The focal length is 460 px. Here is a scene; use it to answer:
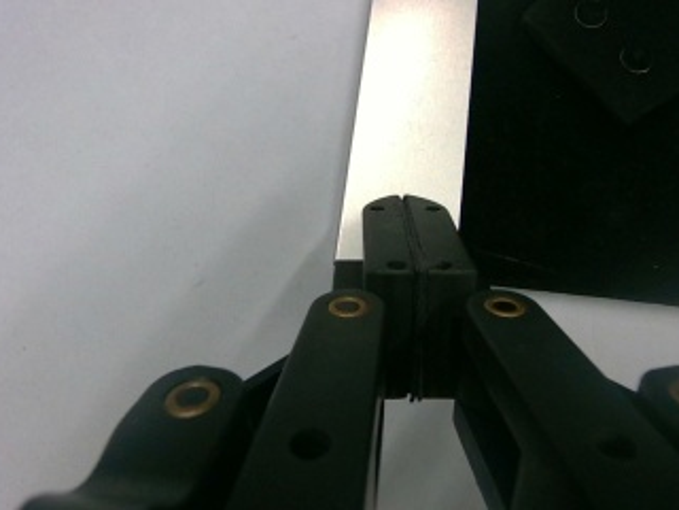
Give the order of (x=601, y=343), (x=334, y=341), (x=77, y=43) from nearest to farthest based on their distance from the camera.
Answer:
(x=334, y=341), (x=601, y=343), (x=77, y=43)

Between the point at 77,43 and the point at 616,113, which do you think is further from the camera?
the point at 77,43

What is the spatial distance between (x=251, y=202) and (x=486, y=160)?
0.061m

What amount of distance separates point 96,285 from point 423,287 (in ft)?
0.288

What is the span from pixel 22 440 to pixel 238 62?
11.2cm

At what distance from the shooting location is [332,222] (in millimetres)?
121

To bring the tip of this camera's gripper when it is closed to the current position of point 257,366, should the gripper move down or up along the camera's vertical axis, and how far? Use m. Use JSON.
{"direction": "down", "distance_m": 0.032}

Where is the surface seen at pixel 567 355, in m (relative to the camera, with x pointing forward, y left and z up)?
(0.063, -0.032, -0.014)

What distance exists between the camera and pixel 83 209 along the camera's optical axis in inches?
5.01

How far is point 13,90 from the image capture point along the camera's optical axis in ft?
0.448

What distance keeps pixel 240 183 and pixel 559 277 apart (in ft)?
0.282

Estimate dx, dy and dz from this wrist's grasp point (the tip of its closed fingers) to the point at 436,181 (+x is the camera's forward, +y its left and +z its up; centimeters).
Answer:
(0.0, -1.0, 1.3)

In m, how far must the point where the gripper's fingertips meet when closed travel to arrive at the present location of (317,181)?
0.029

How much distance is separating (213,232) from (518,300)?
0.080m

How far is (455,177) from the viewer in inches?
4.21

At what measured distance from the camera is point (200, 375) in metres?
0.065

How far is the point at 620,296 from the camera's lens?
110 millimetres

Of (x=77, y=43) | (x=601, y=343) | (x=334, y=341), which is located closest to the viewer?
(x=334, y=341)

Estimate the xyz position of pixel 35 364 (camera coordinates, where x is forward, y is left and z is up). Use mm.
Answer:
(120, 76, -27)

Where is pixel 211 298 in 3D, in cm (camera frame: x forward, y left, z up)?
(12.0, 3.2, -1.1)

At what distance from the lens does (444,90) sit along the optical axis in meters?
0.124

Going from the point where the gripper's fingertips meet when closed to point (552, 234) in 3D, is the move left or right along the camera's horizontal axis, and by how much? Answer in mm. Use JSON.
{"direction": "right", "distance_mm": 42}

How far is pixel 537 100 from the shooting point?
0.121 metres

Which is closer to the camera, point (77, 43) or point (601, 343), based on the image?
point (601, 343)

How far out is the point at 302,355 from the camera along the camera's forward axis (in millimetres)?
66

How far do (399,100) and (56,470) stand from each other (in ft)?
0.412
